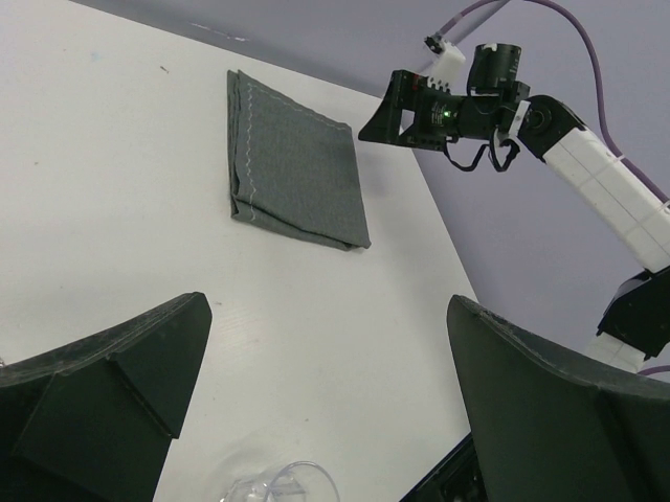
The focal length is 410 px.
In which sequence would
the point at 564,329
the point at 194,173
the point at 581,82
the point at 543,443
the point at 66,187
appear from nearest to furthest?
the point at 543,443 < the point at 66,187 < the point at 194,173 < the point at 581,82 < the point at 564,329

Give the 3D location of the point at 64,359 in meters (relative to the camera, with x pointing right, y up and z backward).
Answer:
(-0.056, -0.022, -0.084)

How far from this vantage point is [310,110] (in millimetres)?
712

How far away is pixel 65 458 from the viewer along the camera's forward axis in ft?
0.245

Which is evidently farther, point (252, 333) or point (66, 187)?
point (252, 333)

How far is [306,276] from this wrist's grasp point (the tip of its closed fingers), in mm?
414

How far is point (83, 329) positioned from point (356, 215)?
42.8 centimetres

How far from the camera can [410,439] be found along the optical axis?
1.893 ft

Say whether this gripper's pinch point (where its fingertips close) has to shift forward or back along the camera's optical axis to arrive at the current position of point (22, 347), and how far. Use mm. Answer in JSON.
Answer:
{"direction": "forward", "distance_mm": 176}

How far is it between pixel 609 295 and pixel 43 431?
2.883 ft

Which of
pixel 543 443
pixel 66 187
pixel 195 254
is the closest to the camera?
pixel 543 443

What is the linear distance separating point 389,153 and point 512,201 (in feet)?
0.903

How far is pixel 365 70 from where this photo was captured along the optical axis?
87.0cm

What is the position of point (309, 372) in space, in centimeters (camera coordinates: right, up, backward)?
(-2.9, -14.6, -50.3)

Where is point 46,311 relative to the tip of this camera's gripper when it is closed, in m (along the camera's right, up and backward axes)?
(-0.238, -0.033, -0.196)

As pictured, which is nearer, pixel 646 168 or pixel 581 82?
pixel 646 168

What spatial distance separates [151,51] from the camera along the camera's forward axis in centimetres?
53.4

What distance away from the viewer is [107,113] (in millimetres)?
457

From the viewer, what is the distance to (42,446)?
0.227 ft

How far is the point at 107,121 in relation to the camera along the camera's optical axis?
0.453 m

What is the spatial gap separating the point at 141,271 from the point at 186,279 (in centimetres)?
4.7

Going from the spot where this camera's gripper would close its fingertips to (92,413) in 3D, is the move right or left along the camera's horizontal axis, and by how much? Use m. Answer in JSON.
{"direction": "left", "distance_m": 0.044}

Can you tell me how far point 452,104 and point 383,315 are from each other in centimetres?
32.2

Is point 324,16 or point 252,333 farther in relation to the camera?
point 324,16

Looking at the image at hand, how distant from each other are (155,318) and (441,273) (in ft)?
2.467

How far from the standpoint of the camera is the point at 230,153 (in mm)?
554

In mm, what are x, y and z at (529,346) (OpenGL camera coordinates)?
(45, -21, -92)
